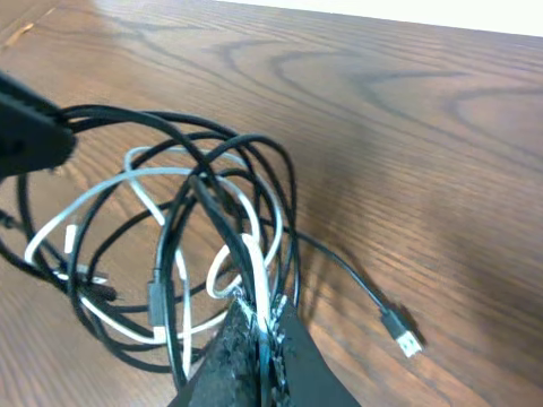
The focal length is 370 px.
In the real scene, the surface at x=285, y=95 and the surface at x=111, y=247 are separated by 24.4 cm, point to point.
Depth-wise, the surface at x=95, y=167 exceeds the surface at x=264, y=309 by 35.0 cm.
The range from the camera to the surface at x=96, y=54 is 58.4 cm.
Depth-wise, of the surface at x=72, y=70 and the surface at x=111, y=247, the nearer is the surface at x=111, y=247.
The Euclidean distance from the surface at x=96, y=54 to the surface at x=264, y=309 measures 63.4 cm.
